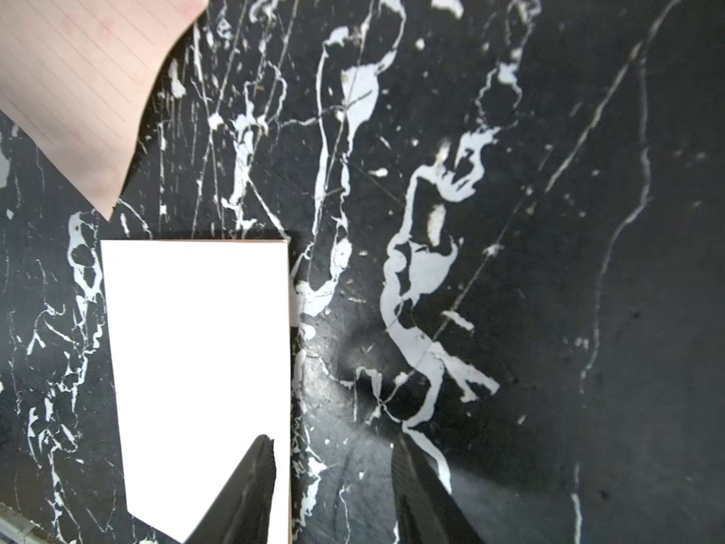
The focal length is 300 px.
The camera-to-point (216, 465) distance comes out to 0.14 m.
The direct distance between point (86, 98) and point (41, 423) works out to 0.18 m.
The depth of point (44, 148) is 0.14 m.
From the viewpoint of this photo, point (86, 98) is 0.13 m away.
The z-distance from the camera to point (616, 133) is 0.09 m.
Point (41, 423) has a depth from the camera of 0.17 m.
